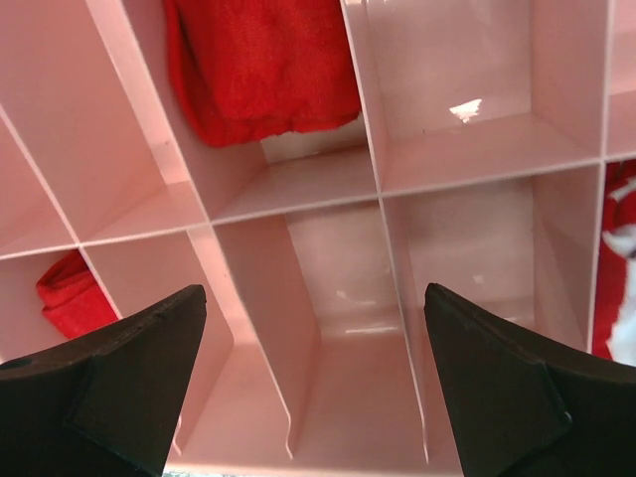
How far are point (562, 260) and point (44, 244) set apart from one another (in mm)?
205

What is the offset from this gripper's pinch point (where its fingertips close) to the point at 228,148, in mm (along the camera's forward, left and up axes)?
(5, 34, 56)

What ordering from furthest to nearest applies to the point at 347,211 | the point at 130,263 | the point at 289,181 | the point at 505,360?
the point at 347,211, the point at 130,263, the point at 289,181, the point at 505,360

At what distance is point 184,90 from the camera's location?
12.1 centimetres

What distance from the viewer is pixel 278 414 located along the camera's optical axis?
0.197 meters

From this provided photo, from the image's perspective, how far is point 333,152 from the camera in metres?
0.180

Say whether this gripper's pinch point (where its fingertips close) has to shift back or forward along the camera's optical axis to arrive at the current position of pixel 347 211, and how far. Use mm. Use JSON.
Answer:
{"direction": "forward", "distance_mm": 48}

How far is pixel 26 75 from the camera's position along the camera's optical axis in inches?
5.48

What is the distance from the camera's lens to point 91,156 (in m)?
0.164

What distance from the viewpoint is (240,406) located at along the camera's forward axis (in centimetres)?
20.8

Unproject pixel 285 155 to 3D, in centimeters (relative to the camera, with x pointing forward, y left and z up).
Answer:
(18.9, 1.6, 4.2)

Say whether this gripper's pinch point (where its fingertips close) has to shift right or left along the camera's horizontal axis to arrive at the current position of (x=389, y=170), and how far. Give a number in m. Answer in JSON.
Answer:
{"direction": "right", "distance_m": 0.026}

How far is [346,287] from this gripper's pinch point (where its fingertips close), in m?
0.073

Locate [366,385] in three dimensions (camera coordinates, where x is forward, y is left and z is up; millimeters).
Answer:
(199, -24, -72)

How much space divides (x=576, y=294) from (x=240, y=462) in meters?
0.157

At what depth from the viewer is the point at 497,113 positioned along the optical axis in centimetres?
16.3

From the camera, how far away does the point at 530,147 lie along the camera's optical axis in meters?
0.121

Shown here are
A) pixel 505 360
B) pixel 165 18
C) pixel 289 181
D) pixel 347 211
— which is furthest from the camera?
pixel 347 211

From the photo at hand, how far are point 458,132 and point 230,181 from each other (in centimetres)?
9.4

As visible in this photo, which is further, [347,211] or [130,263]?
[347,211]

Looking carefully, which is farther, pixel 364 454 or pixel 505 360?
pixel 364 454

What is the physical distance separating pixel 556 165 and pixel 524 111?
2.67 inches

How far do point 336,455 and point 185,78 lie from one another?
0.161 metres

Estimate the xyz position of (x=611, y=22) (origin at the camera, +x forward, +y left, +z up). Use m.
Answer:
(0.092, -0.069, 0.052)

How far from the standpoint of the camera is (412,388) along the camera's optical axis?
0.189 meters

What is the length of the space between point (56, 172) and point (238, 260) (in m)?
0.076

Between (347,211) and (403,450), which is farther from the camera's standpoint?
(347,211)
